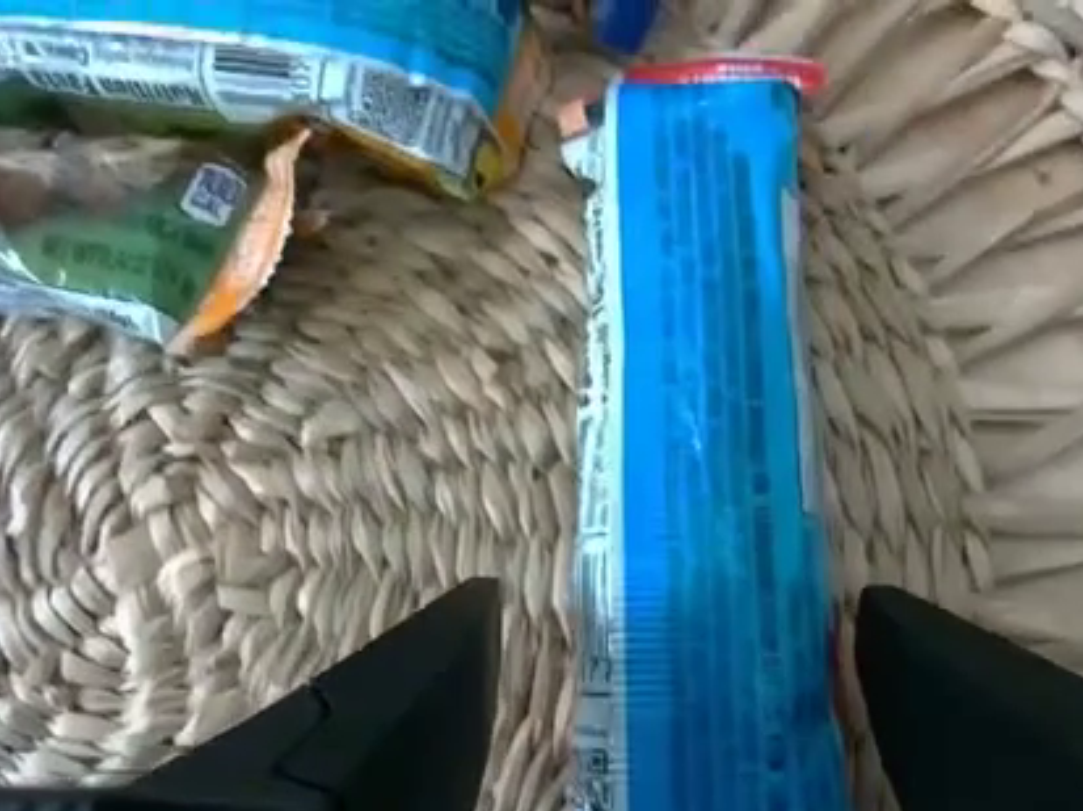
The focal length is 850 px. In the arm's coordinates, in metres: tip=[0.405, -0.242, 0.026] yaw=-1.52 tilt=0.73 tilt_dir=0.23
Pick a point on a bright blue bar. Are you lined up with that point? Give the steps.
Bright blue bar: at (693, 473)
Spot straight below the gripper: (697, 627)
Gap right in the picture ≈ 0.001 m
Gap up in the picture ≈ 0.017 m
Picture right, in the arm's axes = (cos(yaw), sin(yaw)) = (cos(-1.52), sin(-1.52)) = (0.051, -0.999)
Picture up, in the arm's axes = (-sin(yaw), cos(yaw)) = (0.999, 0.051)
Move = gap right * picture right + gap up * picture up = 0.001 * (0.051, -0.999) + 0.017 * (0.999, 0.051) = (0.017, 0.000) m
Goal = tip + move = (0.405, -0.242) + (0.017, 0.000) = (0.422, -0.242) m
Distance to move = sqrt(0.017^2 + 0.000^2) = 0.017 m
Lined up (within 0.02 m)? 0.017 < 0.02, so yes
